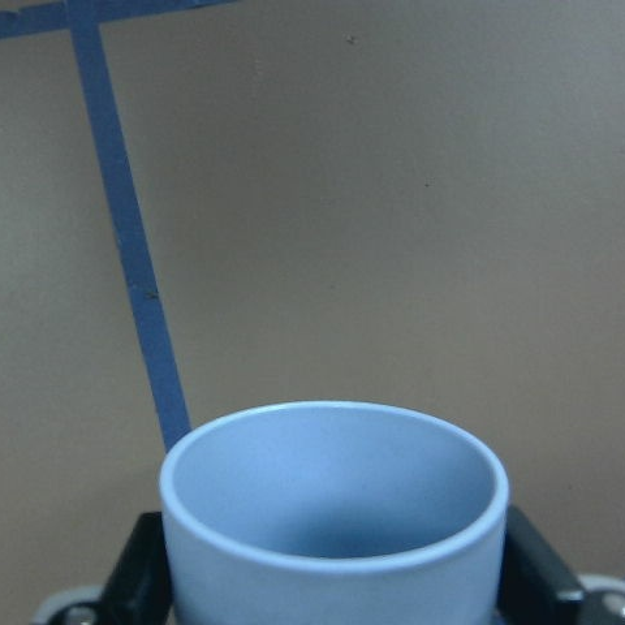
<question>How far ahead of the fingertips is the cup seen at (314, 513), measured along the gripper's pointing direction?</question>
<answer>2.6 cm</answer>
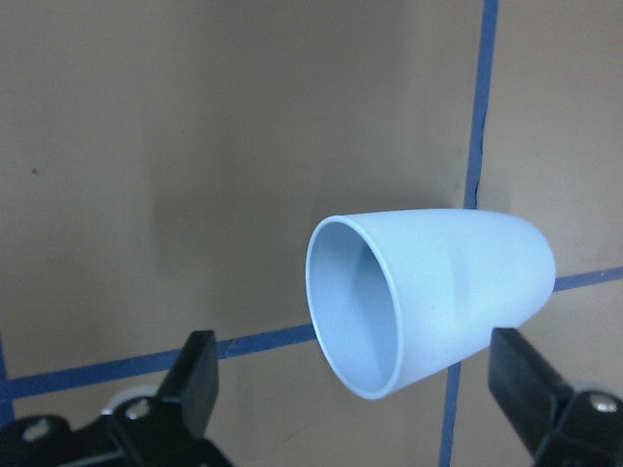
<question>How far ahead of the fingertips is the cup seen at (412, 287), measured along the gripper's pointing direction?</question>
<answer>1.2 cm</answer>
